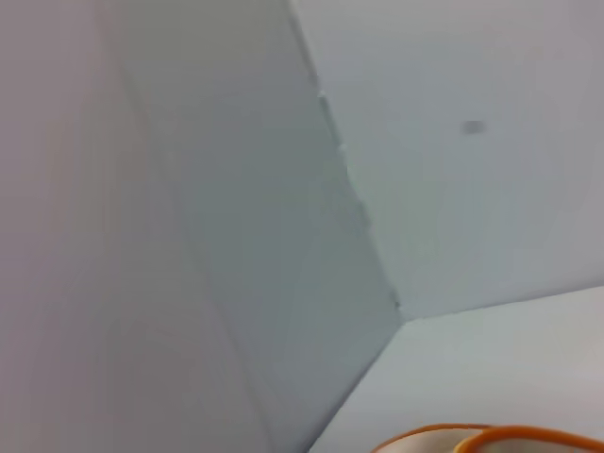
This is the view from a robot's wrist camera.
Prompt: Which is farther away in this picture, the point at (92, 39) or the point at (331, 310)? Return JSON.
Response: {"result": "point at (331, 310)"}

Prompt: How far does the camera sit from the point at (74, 247) in centimetres? Return JSON.
Response: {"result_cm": 46.2}

Prompt: Can you tell how much farther the camera is from the point at (449, 54) than from the point at (318, 393) in centimetres? Return JSON.
Response: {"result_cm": 11.8}

Prompt: Judge whether the point at (133, 202) lies more than 120 cm away from the camera. Return JSON.
Response: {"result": false}

